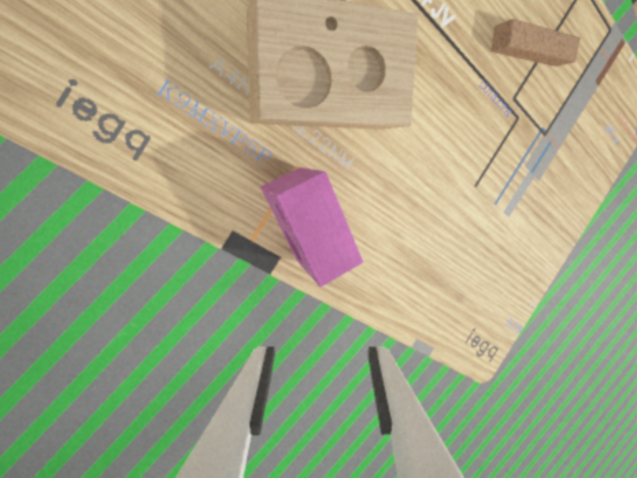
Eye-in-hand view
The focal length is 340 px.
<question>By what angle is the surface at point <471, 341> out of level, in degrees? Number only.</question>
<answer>0</answer>
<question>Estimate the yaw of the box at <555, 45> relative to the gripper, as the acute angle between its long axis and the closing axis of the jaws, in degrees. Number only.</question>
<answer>3</answer>
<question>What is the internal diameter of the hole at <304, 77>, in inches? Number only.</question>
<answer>1.3</answer>
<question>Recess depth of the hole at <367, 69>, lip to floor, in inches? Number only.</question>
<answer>0.3</answer>
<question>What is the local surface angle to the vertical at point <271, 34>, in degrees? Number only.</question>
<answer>90</answer>
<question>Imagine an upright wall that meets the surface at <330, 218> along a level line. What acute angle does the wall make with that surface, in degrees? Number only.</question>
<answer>90</answer>
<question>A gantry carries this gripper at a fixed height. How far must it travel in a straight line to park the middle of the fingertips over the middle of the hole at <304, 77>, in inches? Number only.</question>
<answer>4.1</answer>
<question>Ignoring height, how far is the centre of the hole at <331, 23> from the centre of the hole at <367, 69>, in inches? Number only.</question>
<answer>1.2</answer>
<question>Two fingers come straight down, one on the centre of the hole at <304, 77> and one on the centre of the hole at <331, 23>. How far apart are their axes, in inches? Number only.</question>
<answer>1.3</answer>
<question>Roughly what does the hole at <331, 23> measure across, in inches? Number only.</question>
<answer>0.3</answer>
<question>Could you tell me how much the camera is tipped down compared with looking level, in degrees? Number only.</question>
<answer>67</answer>
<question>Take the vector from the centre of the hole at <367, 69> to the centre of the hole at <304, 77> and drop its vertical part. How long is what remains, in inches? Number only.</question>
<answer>1.5</answer>
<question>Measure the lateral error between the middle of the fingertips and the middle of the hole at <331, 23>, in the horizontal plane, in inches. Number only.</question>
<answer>5.3</answer>
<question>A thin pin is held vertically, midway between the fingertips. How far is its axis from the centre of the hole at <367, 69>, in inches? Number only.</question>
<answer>4.9</answer>
